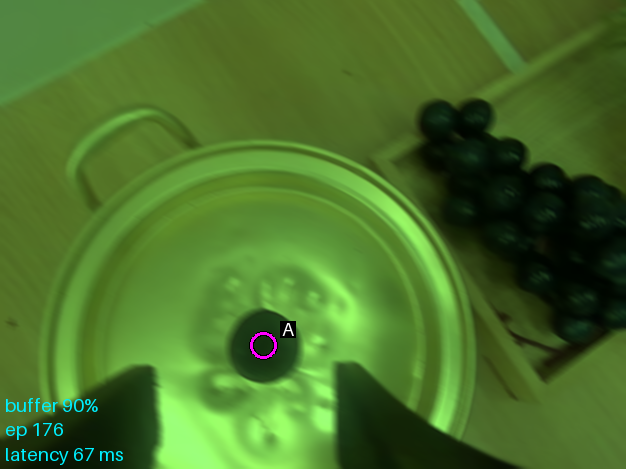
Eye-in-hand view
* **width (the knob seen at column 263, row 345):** 0.025 metres
